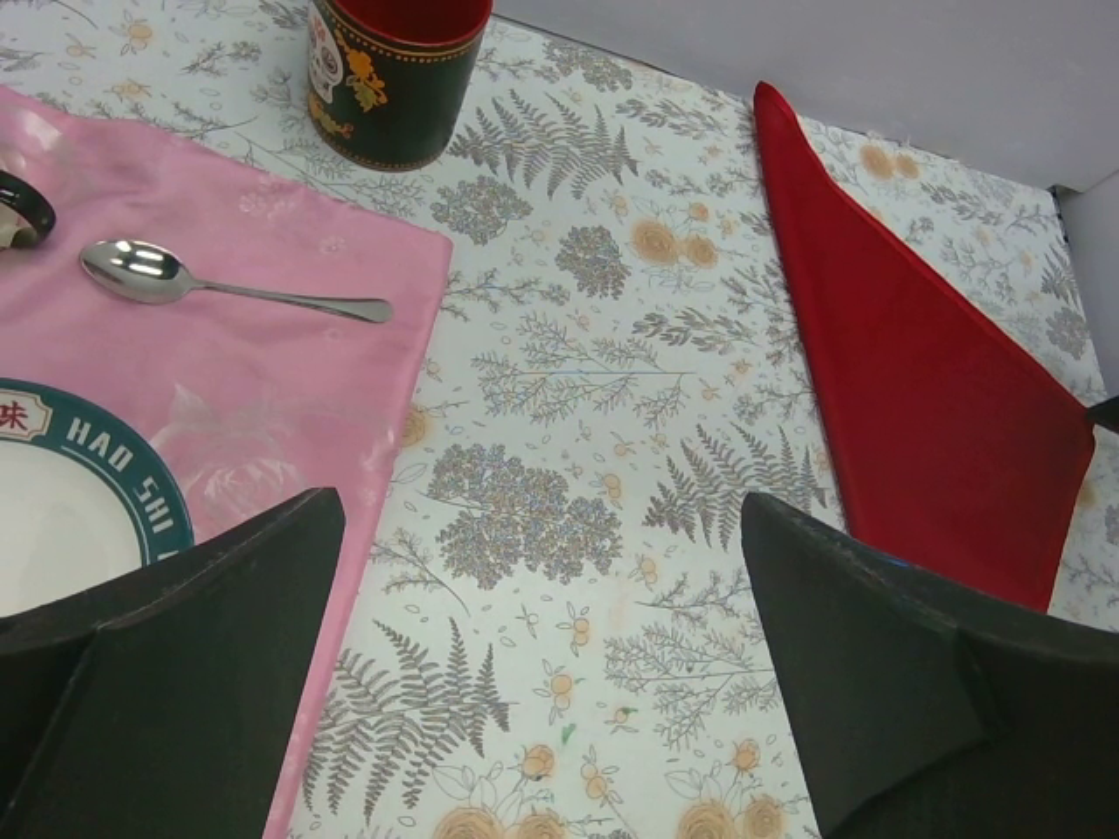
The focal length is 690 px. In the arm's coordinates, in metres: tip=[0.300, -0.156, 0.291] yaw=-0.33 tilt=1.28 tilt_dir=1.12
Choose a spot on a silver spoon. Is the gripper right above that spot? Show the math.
Silver spoon: at (142, 271)
Where the gripper would land: (365, 622)
Offset right in the picture ≈ -0.144 m
Offset up in the picture ≈ 0.178 m
Picture right, in the arm's axes = (cos(yaw), sin(yaw)) = (cos(-0.33), sin(-0.33)) = (0.946, -0.324)
Picture up, in the arm's axes = (-sin(yaw), cos(yaw)) = (0.324, 0.946)
Move = offset right · picture right + offset up · picture up = -0.144 · (0.946, -0.324) + 0.178 · (0.324, 0.946) = (-0.079, 0.215) m
Goal = tip + move = (0.300, -0.156) + (-0.079, 0.215) = (0.221, 0.059) m
Distance to move = √((-0.079)² + 0.215²) = 0.229 m
Lined up (within 0.02 m)? 0.229 ≥ 0.02, so no
